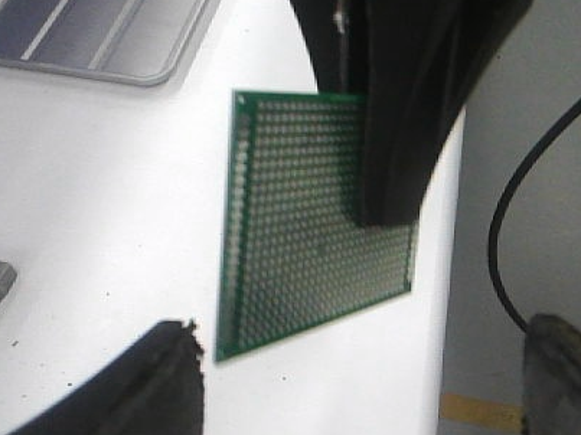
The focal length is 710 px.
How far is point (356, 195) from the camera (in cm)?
18.1
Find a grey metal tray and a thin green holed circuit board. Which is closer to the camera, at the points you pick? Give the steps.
Grey metal tray: pixel (101, 2), depth ≈ 49.0 cm
Thin green holed circuit board: pixel (300, 265), depth ≈ 16.9 cm
Depths: 16.9 < 49.0
Closer: thin green holed circuit board
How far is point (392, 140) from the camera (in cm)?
17.2
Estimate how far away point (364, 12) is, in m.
0.174
